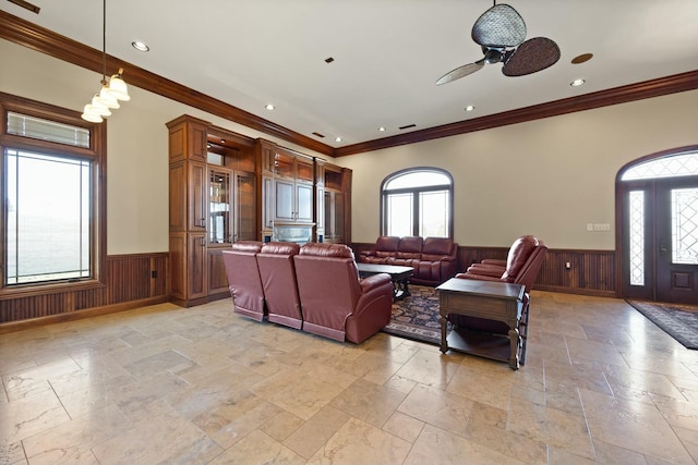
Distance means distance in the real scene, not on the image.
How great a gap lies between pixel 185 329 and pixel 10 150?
295cm

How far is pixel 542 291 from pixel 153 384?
20.1 feet

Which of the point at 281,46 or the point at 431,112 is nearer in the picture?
the point at 281,46

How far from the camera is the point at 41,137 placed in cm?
343

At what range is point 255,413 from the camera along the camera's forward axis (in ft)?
5.86

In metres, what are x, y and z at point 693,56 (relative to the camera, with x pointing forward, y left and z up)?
(3.67, -4.62, 2.37)

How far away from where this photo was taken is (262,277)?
3365mm

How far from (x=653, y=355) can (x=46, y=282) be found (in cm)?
682

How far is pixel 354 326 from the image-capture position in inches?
109

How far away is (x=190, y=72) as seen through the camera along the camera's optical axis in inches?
158

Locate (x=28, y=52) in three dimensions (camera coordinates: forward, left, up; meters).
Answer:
(3.24, 3.80, 2.14)

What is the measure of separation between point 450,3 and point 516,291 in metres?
2.94

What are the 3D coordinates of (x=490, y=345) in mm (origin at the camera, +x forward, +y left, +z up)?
(2721, -1406, -1129)

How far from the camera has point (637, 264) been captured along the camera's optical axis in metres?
4.63

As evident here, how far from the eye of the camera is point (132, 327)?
3.36 m

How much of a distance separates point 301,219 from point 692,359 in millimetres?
5938

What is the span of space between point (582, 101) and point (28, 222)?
8.49 meters

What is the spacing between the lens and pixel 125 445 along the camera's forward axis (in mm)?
1506

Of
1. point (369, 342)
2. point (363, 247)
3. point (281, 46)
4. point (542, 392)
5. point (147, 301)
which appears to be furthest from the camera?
point (363, 247)

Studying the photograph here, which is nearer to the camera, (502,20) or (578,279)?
(502,20)

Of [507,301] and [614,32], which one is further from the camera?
[614,32]

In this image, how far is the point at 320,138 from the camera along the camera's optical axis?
721 cm

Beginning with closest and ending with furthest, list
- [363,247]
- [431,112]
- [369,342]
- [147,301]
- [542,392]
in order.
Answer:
[542,392] < [369,342] < [147,301] < [431,112] < [363,247]
